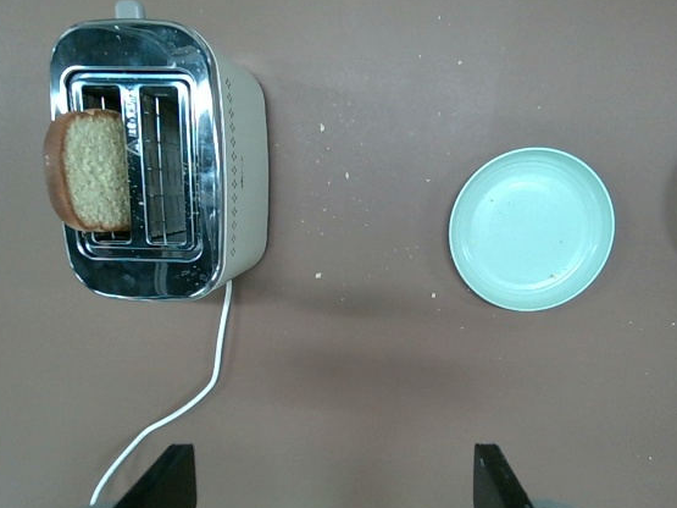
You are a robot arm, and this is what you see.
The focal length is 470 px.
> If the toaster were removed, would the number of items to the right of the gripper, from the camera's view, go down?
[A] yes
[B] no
B
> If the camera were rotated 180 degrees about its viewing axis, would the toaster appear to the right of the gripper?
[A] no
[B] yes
B
